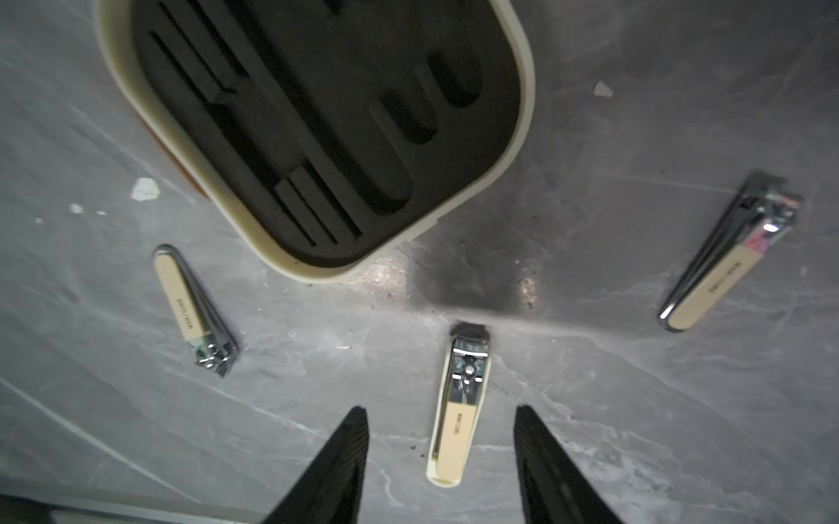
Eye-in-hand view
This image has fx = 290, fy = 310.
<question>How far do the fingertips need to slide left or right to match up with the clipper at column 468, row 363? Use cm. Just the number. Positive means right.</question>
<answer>1.7</answer>
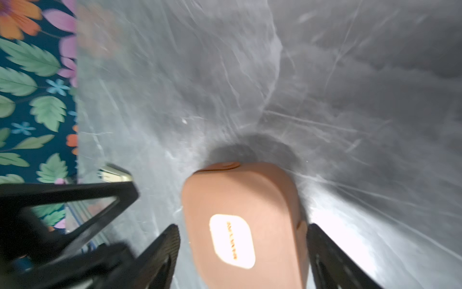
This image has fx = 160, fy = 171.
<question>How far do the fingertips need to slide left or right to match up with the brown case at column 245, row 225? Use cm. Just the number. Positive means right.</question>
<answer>0.7</answer>
